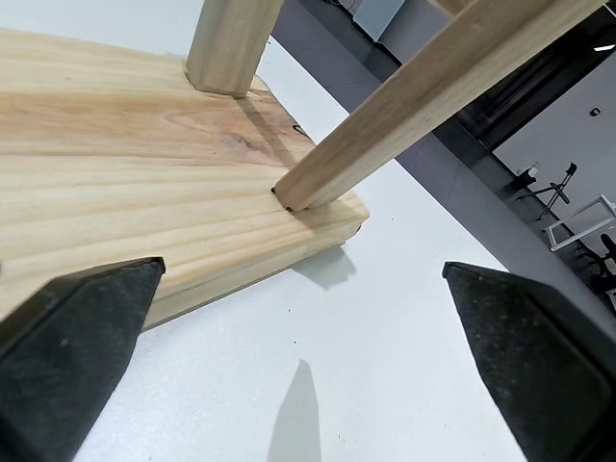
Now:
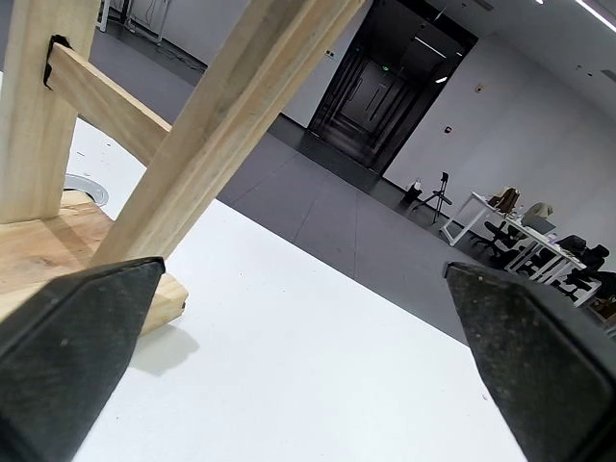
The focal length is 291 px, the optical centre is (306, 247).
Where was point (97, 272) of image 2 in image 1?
on the gripper
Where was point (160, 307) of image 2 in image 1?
[344, 224]
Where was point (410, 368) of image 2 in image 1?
hidden
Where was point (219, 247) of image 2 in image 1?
[374, 179]
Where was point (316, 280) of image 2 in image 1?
[464, 244]
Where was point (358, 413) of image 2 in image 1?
hidden
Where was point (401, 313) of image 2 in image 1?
hidden
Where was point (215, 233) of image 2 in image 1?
hidden
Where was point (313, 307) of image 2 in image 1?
hidden
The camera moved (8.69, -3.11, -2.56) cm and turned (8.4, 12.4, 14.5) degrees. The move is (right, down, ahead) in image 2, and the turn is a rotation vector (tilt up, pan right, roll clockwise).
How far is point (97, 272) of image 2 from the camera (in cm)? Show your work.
Same point in image 1: it moves with the camera, so can't triangulate
Depth ≈ 6.8 cm
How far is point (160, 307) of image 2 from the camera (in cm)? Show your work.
Same point in image 1: (344, 224)
Lens distortion: small
Without the rotation = (344, 224) rotated by (-8.4, -12.4, -14.5) degrees = (280, 266)
Parallax in x = 280 - 160 = 120 px
Pixels from centre = 280 - 306 = -26 px
Depth = (focal length * move right - pixels from centre * move ahead) / parallax = (291 * 8.69 - (-26) * (-2.56)) / 120 = (2528.79 - 66.56) / 120 = 2462.23 / 120 = 20.5 cm
